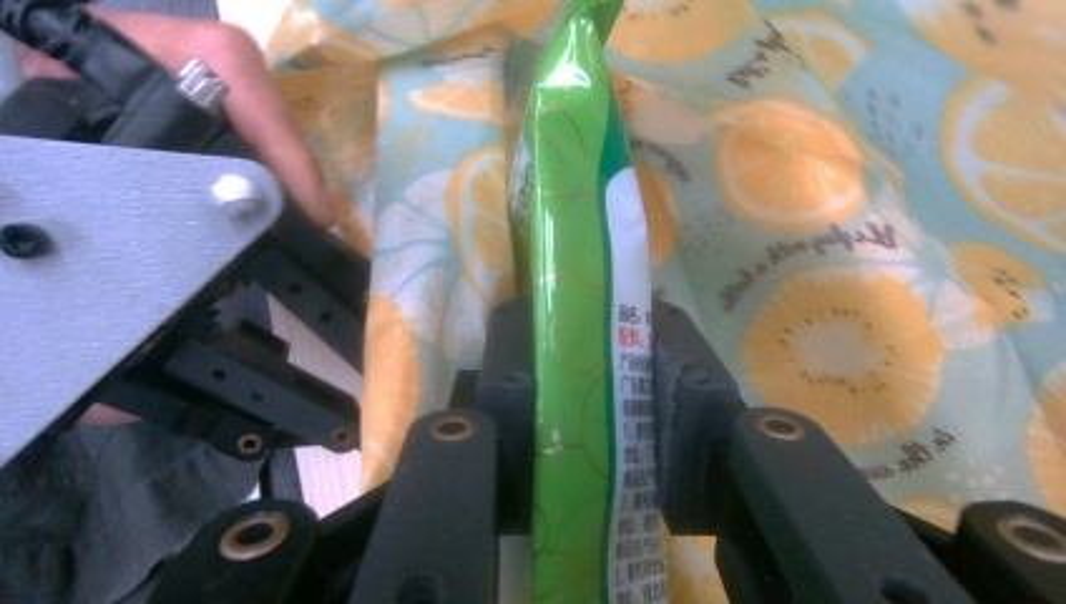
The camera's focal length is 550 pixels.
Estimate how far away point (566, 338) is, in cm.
7.8
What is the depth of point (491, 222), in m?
0.137
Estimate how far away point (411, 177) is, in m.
0.147
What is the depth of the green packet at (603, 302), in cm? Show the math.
Physical size: about 1.8 cm
Opposite edges: (534, 307), (649, 300)
Size in pixels = sqrt((649 - 534)^2 + (307 - 300)^2) = 115 px
Depth = focal length * physical size / size in pixels = 550 * 1.8 / 115 = 8.6 cm
